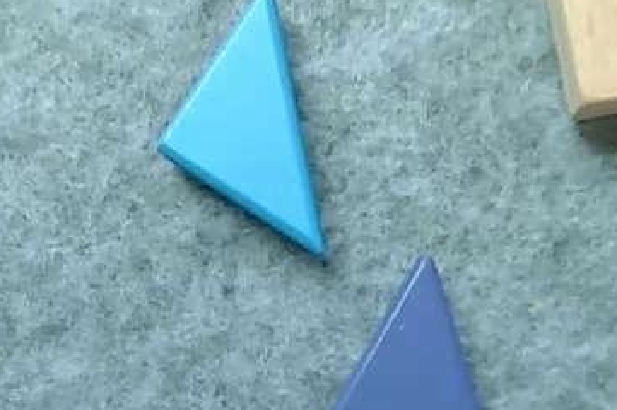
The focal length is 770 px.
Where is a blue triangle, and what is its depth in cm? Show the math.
Pixel: (233, 135)
Endpoints: (160, 144), (296, 117)
Size in the image = √((296 - 160)² + (144 - 117)²) = 139 px
Actual size ≈ 2.3 cm
Distance from the camera = focal length × actual size / size in the image = 770 × 2.3 / 139 = 12.7 cm
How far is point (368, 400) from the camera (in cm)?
12.1
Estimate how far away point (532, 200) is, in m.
0.13
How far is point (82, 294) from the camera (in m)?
0.14
